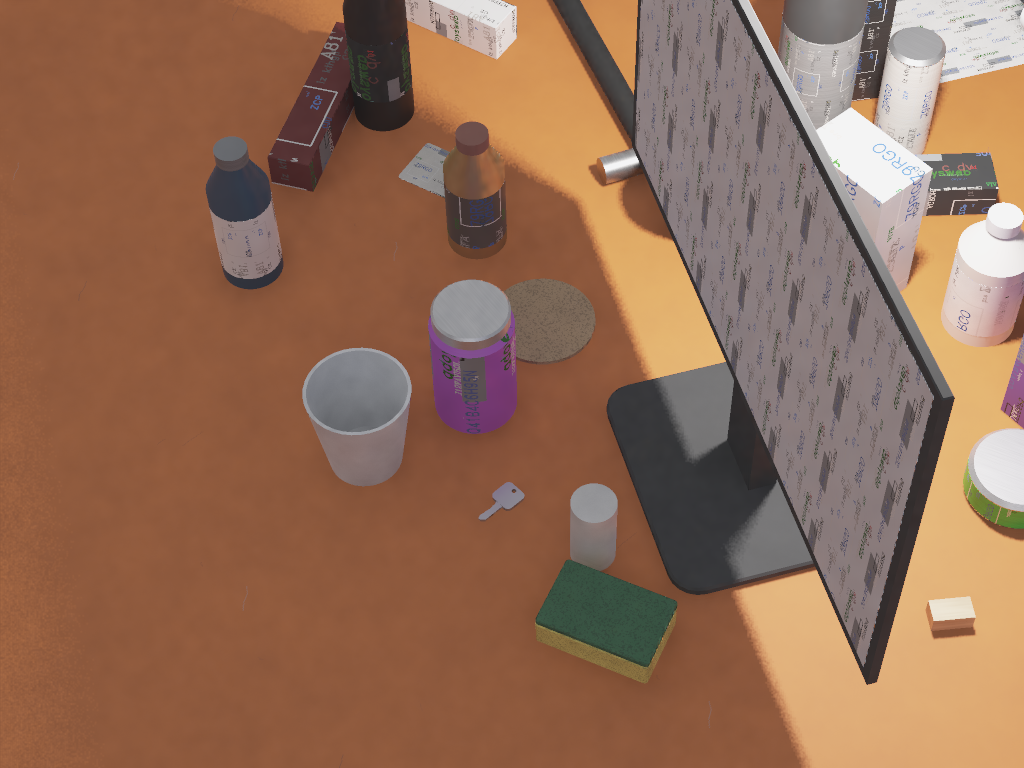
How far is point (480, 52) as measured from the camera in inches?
78.03

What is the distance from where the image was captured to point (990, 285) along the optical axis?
167.1 centimetres

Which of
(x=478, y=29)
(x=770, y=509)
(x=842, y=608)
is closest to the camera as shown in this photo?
(x=842, y=608)

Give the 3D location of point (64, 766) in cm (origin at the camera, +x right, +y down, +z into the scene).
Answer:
(-35.1, 30.0, 150.8)

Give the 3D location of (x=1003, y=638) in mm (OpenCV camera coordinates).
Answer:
(398, 206, 1559)

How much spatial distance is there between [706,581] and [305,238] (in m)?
0.529

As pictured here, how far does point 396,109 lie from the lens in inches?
74.72

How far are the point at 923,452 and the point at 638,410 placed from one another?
540 mm

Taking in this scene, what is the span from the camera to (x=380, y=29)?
181.0cm

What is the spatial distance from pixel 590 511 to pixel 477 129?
1.259 feet

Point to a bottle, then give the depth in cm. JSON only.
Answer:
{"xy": [243, 217], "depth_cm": 171.8}

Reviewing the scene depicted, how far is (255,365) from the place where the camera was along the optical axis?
5.719 feet

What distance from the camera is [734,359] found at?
1547 millimetres

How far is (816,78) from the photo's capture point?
179.8 cm

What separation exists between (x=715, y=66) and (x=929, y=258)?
1.554ft

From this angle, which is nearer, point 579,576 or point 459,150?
point 579,576

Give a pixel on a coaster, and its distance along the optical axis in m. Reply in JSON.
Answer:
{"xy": [550, 320], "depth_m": 1.762}

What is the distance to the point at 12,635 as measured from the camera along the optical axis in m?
1.580

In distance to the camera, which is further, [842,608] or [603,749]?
[603,749]
